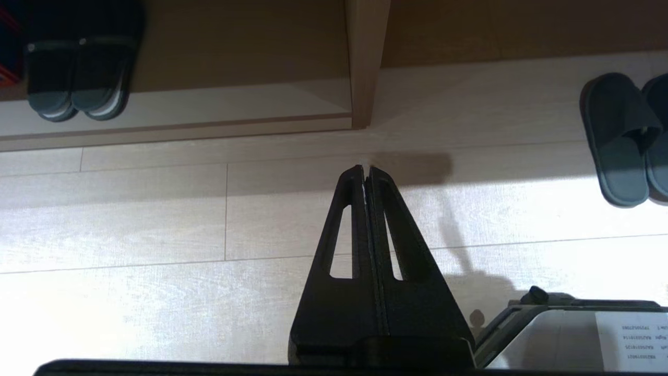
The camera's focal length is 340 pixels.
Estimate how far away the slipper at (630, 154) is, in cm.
67.2
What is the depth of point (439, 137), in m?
0.690
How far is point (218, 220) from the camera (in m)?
0.661
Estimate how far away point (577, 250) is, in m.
0.630
